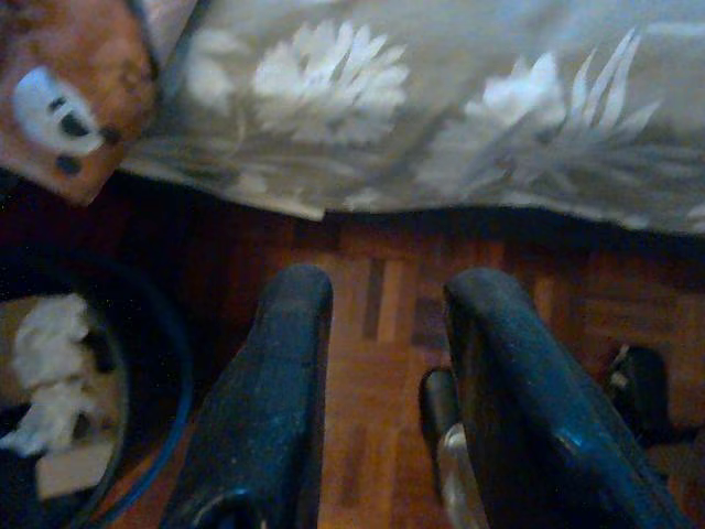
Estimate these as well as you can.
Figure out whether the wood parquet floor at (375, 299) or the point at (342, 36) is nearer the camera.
The point at (342, 36).

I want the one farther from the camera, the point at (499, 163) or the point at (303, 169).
The point at (303, 169).

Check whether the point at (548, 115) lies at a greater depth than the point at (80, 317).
Nope.

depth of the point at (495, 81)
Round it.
Around 0.28 m.

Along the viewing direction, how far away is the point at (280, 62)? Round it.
Around 0.29 m.

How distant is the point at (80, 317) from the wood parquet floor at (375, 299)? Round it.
Around 0.39 m.

